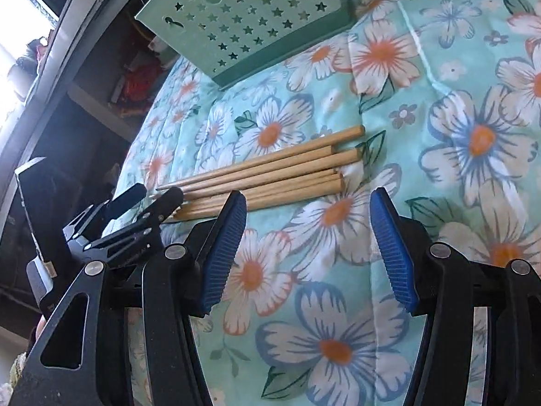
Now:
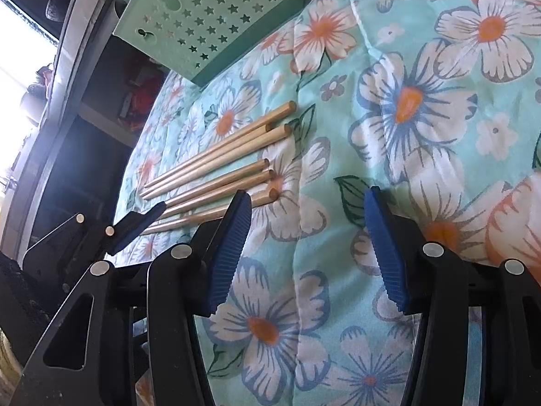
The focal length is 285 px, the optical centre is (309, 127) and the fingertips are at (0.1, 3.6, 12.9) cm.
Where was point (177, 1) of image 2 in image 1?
out of view
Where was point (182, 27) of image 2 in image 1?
[217, 22]
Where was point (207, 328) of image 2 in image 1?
[264, 351]
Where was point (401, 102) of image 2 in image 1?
[474, 138]
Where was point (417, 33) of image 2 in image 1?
[479, 74]
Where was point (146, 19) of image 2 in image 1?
[178, 7]
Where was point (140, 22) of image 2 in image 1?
[170, 10]
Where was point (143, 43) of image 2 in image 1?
[167, 32]
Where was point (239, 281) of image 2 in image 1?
[311, 305]
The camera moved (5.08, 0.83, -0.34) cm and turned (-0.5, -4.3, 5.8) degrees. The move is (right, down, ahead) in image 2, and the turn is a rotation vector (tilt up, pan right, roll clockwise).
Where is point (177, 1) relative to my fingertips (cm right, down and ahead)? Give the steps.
Same point in image 1: out of view, so can't triangulate
Estimated depth ≈ 22.9 cm
Right of the camera ≈ -12.6 cm
Down from the camera ≈ -11.9 cm
Offset = (right, down, depth) - fingertips = (-12.6, -11.9, 22.9) - (0.1, 3.6, 12.9) = (-12.7, -15.5, 10.0) cm
Would the fingertips close on that exact spot? no
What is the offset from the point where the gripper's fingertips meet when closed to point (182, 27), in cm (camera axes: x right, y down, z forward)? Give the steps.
Same point in image 1: (217, 22)
Lens distortion: too large to triangulate
Estimated depth ≈ 25.7 cm
Right of the camera ≈ -13.0 cm
Down from the camera ≈ -10.1 cm
Offset = (right, down, depth) - fingertips = (-13.0, -10.1, 25.7) - (0.1, 3.6, 12.9) = (-13.1, -13.7, 12.8) cm
Would the fingertips close on that exact spot? no
